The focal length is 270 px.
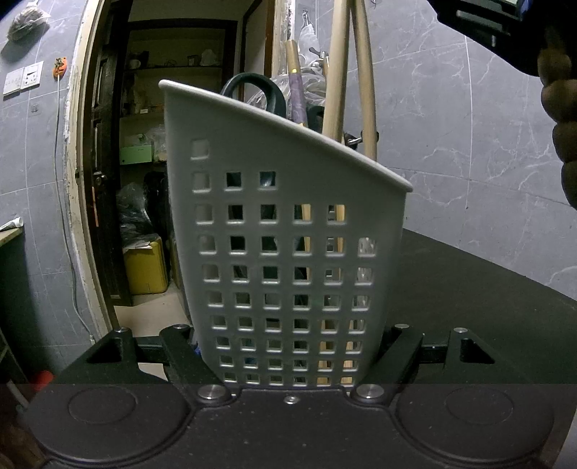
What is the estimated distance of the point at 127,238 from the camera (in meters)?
1.517

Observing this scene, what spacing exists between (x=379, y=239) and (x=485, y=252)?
495mm

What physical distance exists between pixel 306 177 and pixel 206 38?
7.928ft

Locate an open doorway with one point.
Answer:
[162, 162]

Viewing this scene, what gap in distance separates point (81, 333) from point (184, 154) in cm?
107.2

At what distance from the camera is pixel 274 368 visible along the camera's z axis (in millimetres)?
99

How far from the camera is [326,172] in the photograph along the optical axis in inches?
2.87

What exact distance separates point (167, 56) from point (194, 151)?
2.340 meters

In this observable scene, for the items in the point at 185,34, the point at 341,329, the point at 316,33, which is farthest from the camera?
the point at 185,34

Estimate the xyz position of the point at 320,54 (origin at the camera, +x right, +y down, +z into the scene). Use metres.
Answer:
(0.090, -0.610, 0.685)

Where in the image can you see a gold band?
[293, 71]

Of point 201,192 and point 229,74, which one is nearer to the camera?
point 201,192

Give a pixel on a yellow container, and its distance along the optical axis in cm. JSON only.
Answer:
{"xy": [144, 267], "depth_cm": 157.2}

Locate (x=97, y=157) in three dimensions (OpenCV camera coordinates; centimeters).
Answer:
(-113.1, -53.3, 121.0)

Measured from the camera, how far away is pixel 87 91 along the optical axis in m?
0.607

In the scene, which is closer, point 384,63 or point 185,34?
point 384,63

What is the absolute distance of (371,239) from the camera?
0.270 feet

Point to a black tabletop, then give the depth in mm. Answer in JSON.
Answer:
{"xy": [487, 289], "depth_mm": 313}

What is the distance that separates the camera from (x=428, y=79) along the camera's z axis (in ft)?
1.524

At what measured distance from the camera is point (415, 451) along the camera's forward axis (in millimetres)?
36

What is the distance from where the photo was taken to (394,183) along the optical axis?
0.074 meters
